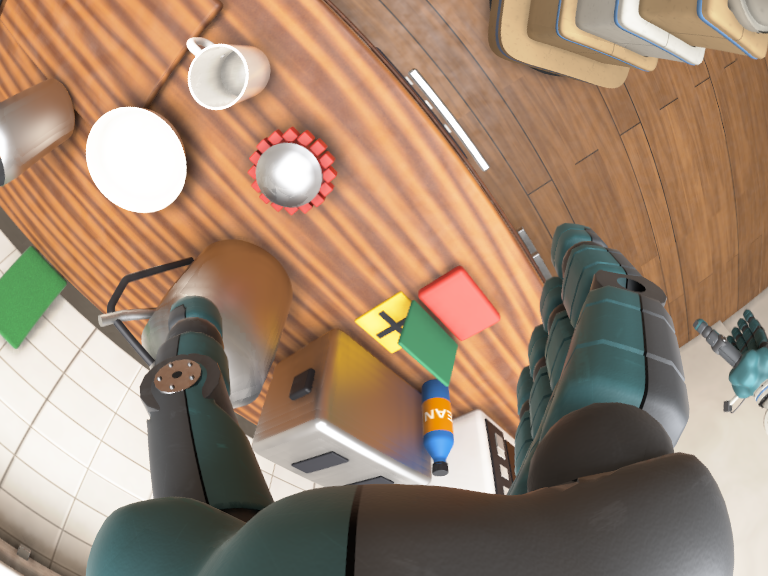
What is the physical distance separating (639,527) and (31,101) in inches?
27.53

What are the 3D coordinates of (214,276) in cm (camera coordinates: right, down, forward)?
(-23.6, -1.6, 45.7)

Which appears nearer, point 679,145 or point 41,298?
point 41,298

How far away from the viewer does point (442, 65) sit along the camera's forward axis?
3.665 feet

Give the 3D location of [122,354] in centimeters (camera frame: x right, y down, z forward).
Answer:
(-67.3, 17.1, 73.1)

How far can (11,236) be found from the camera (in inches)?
34.35

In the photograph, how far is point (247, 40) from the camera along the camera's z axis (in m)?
0.365

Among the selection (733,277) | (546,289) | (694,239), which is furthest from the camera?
(733,277)

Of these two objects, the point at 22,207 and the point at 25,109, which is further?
the point at 22,207

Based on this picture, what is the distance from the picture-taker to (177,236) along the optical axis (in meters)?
0.549

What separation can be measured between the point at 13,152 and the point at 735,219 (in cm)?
283.1

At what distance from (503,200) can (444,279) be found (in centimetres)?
102.9

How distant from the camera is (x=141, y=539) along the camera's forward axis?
0.109ft

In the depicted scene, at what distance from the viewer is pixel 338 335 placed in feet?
2.067

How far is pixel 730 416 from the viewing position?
1383mm

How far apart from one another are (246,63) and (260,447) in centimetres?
57.3

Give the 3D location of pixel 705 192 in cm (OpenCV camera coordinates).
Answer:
(169.6, -50.4, 128.1)

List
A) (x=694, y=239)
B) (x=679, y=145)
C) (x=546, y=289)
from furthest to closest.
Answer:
1. (x=694, y=239)
2. (x=679, y=145)
3. (x=546, y=289)

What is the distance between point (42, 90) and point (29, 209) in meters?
0.355

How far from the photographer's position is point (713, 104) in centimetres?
100.8

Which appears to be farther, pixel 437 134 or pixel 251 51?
pixel 437 134

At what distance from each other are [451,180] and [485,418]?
1.859 ft

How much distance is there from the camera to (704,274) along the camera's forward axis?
1579 mm
